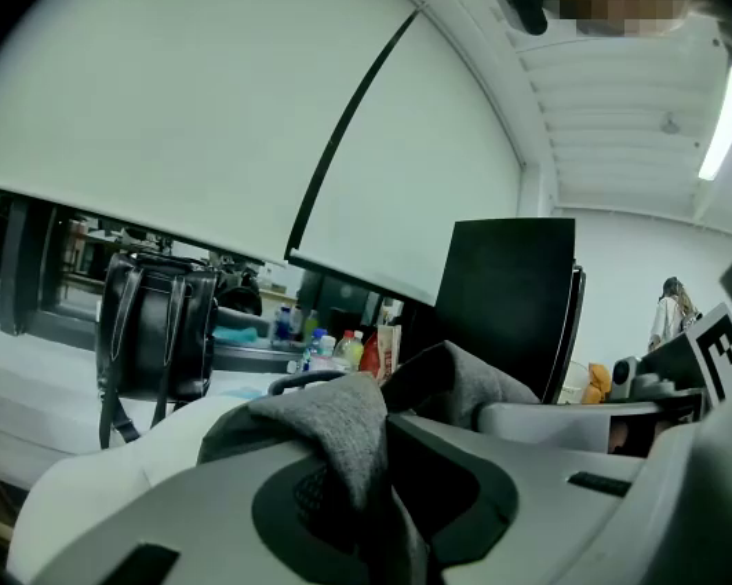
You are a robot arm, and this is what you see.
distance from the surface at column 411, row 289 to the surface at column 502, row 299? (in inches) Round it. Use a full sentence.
The segment joining the surface at column 411, row 289 and the surface at column 502, row 299 has a length of 18 in.

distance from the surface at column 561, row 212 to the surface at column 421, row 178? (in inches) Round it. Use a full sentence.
The segment joining the surface at column 561, row 212 and the surface at column 421, row 178 has a length of 107 in.

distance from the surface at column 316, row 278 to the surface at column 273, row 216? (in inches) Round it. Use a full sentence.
The segment joining the surface at column 316, row 278 and the surface at column 273, row 216 has a length of 30 in.

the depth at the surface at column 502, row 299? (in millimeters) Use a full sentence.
From the viewpoint of this photo, the surface at column 502, row 299 is 455 mm away.

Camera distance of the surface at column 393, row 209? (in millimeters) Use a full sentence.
The range from the camera to the surface at column 393, row 209 is 764 mm.

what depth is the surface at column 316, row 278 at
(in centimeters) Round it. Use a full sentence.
The surface at column 316, row 278 sits 128 cm from the camera.

